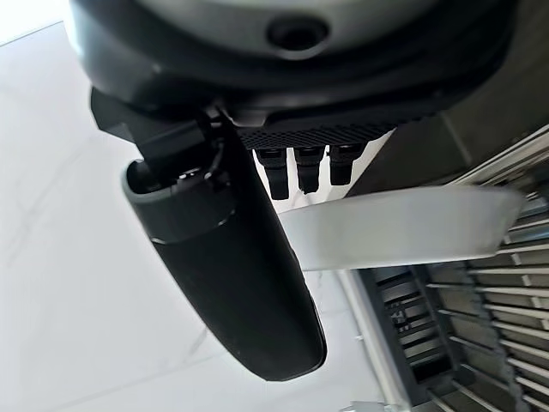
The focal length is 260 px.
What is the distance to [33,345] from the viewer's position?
0.48 meters

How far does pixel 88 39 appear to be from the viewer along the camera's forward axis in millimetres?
44

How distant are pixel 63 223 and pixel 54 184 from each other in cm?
8.6

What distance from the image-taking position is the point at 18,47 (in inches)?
23.20

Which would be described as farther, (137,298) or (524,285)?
(137,298)

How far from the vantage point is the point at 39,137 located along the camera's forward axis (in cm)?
55.2

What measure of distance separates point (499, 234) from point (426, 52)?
10.3cm

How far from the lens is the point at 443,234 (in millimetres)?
107

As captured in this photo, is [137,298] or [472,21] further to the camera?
[137,298]

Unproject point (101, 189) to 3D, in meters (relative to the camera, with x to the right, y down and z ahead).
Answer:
(-0.346, -0.052, 0.521)

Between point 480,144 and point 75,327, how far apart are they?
0.64 metres

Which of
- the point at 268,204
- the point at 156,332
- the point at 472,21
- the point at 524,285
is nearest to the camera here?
the point at 472,21

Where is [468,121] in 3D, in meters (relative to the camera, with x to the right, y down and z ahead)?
(0.099, -0.047, 0.130)

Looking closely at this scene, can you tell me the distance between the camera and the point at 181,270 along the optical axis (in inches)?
2.36

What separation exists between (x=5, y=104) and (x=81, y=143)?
0.722 ft

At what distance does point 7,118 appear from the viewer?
0.56 meters

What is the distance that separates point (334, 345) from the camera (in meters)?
0.47

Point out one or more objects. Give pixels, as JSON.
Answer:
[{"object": "plate", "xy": [403, 227]}, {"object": "rack", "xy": [480, 326]}]
